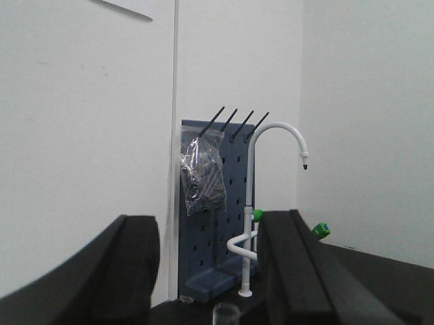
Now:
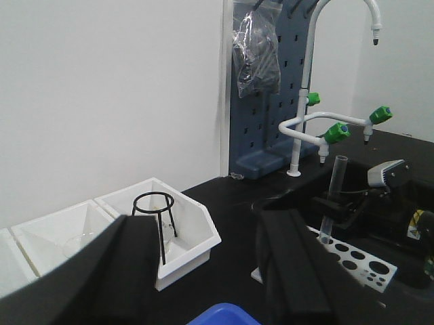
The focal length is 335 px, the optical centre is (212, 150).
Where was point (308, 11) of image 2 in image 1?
[248, 137]
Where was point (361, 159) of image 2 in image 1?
hidden
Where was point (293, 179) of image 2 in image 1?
[245, 300]
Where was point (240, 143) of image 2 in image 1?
[189, 261]
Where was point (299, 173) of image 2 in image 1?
[250, 293]
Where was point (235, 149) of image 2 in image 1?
[184, 269]
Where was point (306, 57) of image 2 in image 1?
[248, 178]
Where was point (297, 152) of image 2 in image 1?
[247, 269]
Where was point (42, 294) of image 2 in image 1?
on the gripper
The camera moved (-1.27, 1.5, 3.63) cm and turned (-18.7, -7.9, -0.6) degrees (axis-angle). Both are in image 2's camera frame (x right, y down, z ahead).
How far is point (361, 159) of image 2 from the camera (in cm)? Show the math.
In image 1: hidden, so can't triangulate
Depth by eye ≈ 121.9 cm
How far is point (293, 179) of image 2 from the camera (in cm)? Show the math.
In image 1: (245, 300)
Lens distortion: small
With the camera's turn undone = (245, 300) rotated by (18.7, 7.9, 0.6) degrees = (287, 184)
Parallax in x = 287 - 293 = -6 px, too small to triangulate
Depth by eye ≈ 106.1 cm
